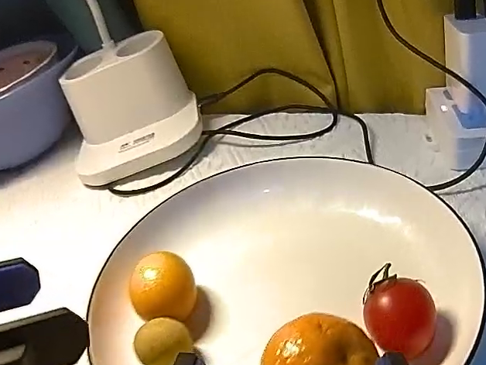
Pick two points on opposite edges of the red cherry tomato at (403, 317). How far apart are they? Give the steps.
Real span: about 3.2 cm
Edge pixels: (364, 294), (433, 336)
Span in pixels = sqrt((433 - 364)^2 + (336 - 294)^2) = 81 px
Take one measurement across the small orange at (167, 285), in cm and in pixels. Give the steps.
Real span: about 3.2 cm
Edge pixels: (128, 285), (196, 286)
Span in pixels = sqrt((196 - 128)^2 + (286 - 285)^2) = 68 px
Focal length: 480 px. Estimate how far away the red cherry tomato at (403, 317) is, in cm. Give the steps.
Distance from the camera = focal length * real span / span in pixels = 480 * 3.2 / 81 = 19.0 cm
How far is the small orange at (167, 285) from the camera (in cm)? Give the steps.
Distance from the camera = focal length * real span / span in pixels = 480 * 3.2 / 68 = 22.6 cm
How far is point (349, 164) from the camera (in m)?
0.259
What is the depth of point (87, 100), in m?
0.333
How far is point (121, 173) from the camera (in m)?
0.329
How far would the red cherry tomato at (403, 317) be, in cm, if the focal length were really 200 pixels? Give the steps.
Distance from the camera = focal length * real span / span in pixels = 200 * 3.2 / 81 = 7.9 cm
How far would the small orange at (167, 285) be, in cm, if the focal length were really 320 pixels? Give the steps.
Distance from the camera = focal length * real span / span in pixels = 320 * 3.2 / 68 = 15.1 cm
